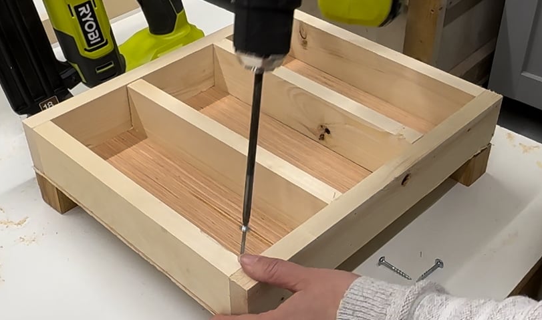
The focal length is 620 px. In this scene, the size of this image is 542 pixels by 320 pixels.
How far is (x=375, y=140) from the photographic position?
2.51 ft

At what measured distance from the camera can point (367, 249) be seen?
2.34 ft

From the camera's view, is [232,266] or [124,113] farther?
[124,113]

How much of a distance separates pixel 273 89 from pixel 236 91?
8cm

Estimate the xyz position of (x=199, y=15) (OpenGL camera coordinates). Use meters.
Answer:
(-0.14, 0.28, -1.23)

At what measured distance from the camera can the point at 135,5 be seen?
4.09 ft

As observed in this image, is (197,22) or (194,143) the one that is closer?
(194,143)

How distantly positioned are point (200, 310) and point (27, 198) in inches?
12.0

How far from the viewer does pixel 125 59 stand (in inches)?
39.2

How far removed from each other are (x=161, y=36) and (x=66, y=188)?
1.21 feet

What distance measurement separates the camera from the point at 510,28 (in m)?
1.69

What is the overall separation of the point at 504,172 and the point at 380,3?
0.29m

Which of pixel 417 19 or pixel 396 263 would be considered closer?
pixel 396 263

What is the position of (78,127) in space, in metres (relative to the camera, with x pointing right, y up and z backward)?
(-0.24, 0.04, -0.79)

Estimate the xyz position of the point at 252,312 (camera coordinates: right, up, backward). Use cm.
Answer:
(-2, -14, -56)

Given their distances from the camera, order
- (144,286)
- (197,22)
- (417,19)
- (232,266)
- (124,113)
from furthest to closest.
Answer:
(417,19) > (197,22) > (124,113) > (144,286) > (232,266)

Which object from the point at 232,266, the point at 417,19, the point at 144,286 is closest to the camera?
the point at 232,266

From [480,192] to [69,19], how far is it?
0.59 meters

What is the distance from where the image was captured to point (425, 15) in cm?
150

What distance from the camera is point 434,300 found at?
0.45 metres

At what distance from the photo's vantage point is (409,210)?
2.50 feet

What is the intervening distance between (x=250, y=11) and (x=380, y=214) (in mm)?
265

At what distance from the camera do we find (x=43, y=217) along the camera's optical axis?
2.55ft
